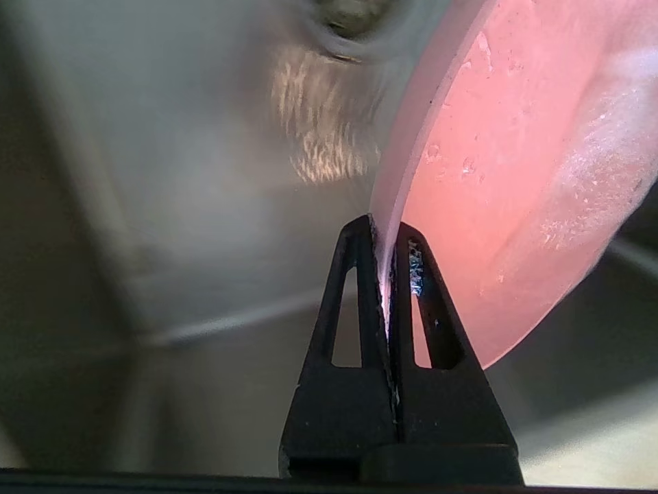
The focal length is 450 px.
<question>How far back from the lens is point (164, 151)?
[A] 13.7 inches
[B] 24.5 inches</question>
<answer>[A]</answer>
<question>Measure point (195, 232) to point (358, 64), straight line.
[A] 7.7 inches
[B] 12.7 inches
[C] 20.9 inches
[D] 34.6 inches</question>
<answer>[A]</answer>
<question>Quick one: depth of point (181, 91)?
[A] 57.9 inches
[B] 13.3 inches
[C] 27.7 inches</question>
<answer>[B]</answer>
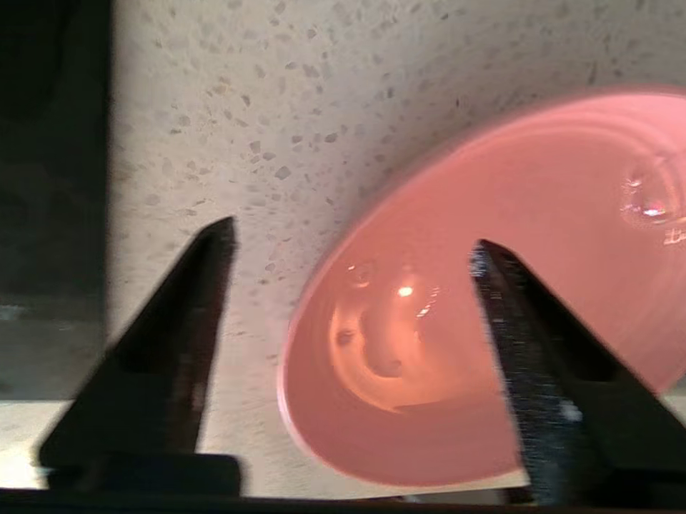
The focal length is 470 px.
<question>How far back from the lens is the salmon-pink plate near (569, 236)?
[A] 14.7 inches
[B] 8.3 inches</question>
<answer>[B]</answer>
<question>Measure point (26, 383) to the table near (296, 106), straight line.
[A] 8.5 inches
[B] 5.7 inches</question>
<answer>[B]</answer>
<question>Quick one: depth of the table near (296, 106)?
[A] 9.2 inches
[B] 5.8 inches</question>
<answer>[B]</answer>
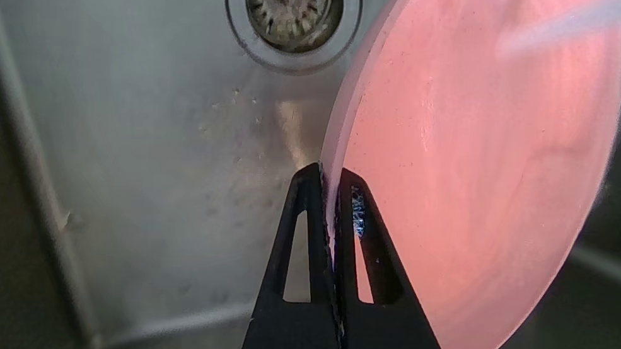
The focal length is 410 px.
<question>How far back from the lens is point (112, 41)?
[A] 12.6 inches
[B] 7.2 inches
[C] 4.0 inches</question>
<answer>[A]</answer>
<question>Measure point (93, 196) to point (40, 110), straight line.
[A] 0.3 inches
[B] 0.7 inches
[C] 3.1 inches
[D] 1.4 inches</question>
<answer>[C]</answer>
<question>Quick one: depth of point (223, 235)?
[A] 8.1 inches
[B] 14.5 inches</question>
<answer>[B]</answer>
